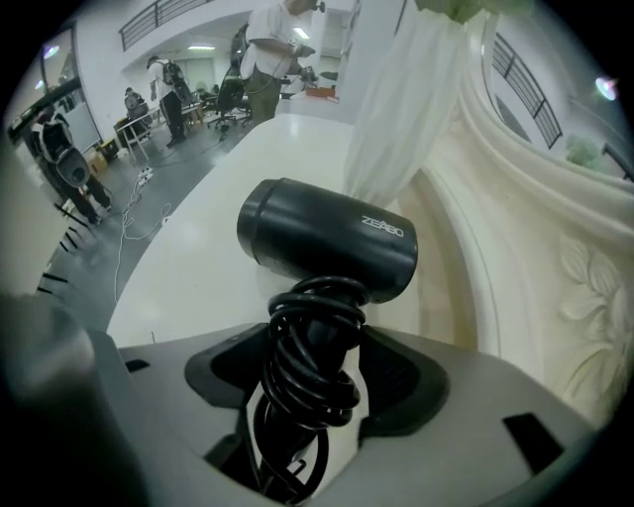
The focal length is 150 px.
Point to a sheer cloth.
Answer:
(400,89)

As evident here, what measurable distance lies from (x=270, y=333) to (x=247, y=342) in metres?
0.023

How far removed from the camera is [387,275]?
10.0 cm

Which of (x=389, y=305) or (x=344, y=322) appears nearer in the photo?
(x=344, y=322)

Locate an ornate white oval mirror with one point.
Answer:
(556, 197)

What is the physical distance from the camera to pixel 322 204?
0.337ft

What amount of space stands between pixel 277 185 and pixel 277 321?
3.88 inches

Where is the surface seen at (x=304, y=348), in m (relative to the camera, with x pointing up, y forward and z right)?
(-0.061, 0.084, -0.006)

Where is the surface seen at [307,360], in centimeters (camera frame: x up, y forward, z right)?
(-6.8, 7.9, -0.4)

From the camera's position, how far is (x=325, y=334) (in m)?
0.089

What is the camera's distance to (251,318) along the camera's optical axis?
0.128 m

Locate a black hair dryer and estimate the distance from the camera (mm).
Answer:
(327,239), 99 mm

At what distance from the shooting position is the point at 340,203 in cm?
10.5

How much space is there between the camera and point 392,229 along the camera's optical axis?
0.331 ft

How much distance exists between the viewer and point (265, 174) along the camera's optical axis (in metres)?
0.228

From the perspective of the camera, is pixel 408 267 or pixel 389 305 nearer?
pixel 408 267

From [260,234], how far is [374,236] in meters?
0.081

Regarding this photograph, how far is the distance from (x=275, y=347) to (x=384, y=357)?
69 millimetres

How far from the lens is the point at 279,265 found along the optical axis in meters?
0.113
